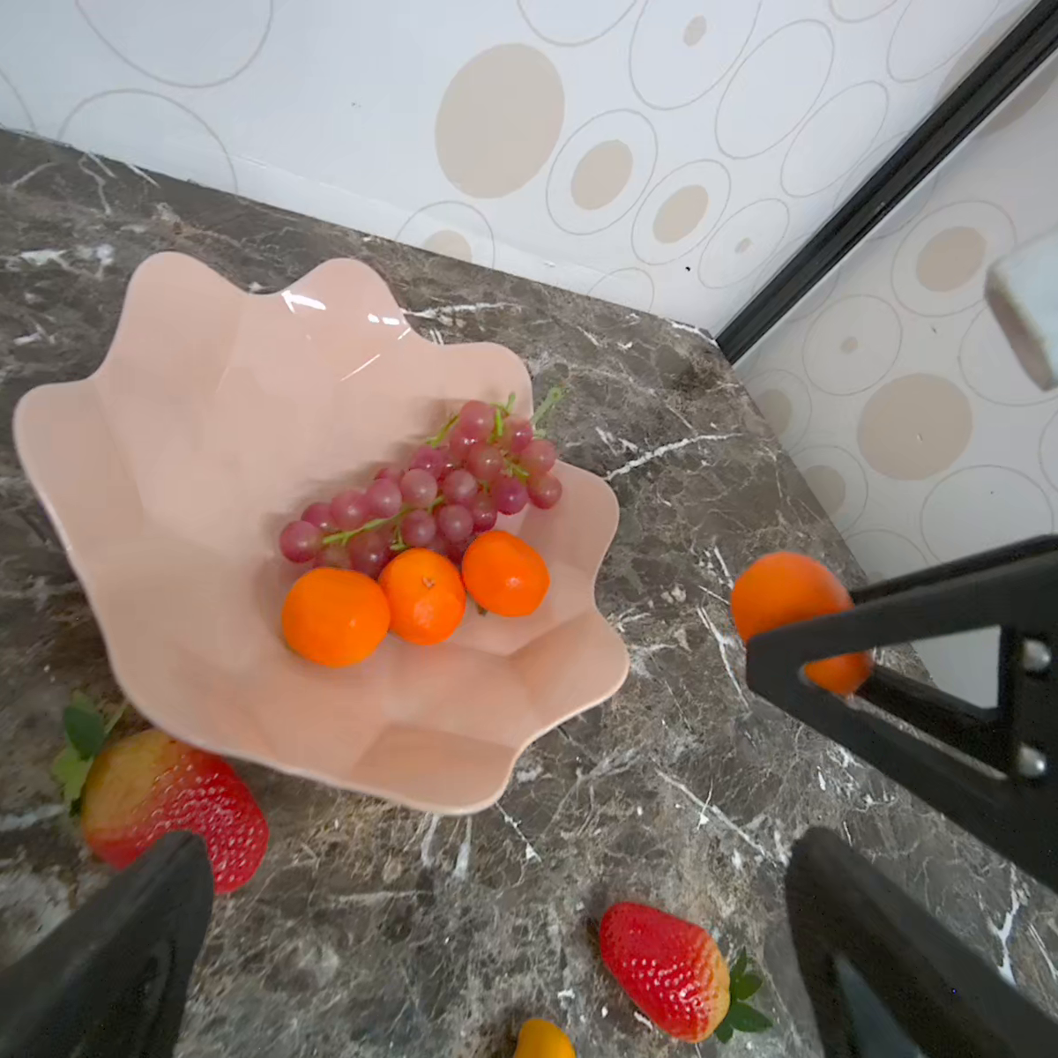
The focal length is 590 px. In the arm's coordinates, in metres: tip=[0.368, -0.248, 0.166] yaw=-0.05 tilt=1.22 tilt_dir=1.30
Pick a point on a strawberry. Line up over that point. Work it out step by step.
Strawberry: at (168, 805)
Going straight down, the gripper lands at: (253, 971)
Offset right in the picture ≈ -0.042 m
Offset up in the picture ≈ 0.036 m
Picture right, in the arm's axes = (cos(yaw), sin(yaw)) = (cos(-0.05), sin(-0.05)) = (0.999, -0.050)
Picture up, in the arm's axes = (-sin(yaw), cos(yaw)) = (0.050, 0.999)
Move = offset right × picture right + offset up × picture up = -0.042 × (0.999, -0.050) + 0.036 × (0.050, 0.999) = (-0.040, 0.038) m
Target = tip + move = (0.368, -0.248) + (-0.040, 0.038) = (0.328, -0.210) m
Distance to move = √((-0.040)² + 0.038²) = 0.055 m
Lined up before the move (within 0.02 m)? 0.055 ≥ 0.02, so no
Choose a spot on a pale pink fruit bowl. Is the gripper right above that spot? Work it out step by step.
Pale pink fruit bowl: at (205, 439)
Going straight down, the gripper lands at: (253, 971)
Offset right in the picture ≈ -0.070 m
Offset up in the picture ≈ 0.180 m
Picture right, in the arm's axes = (cos(yaw), sin(yaw)) = (cos(-0.05), sin(-0.05)) = (0.999, -0.050)
Picture up, in the arm's axes = (-sin(yaw), cos(yaw)) = (0.050, 0.999)
Move = offset right × picture right + offset up × picture up = -0.070 × (0.999, -0.050) + 0.180 × (0.050, 0.999) = (-0.061, 0.183) m
Target = tip + move = (0.368, -0.248) + (-0.061, 0.183) = (0.307, -0.065) m
Distance to move = √((-0.061)² + 0.183²) = 0.193 m
Lined up (within 0.02 m)? 0.193 ≥ 0.02, so no
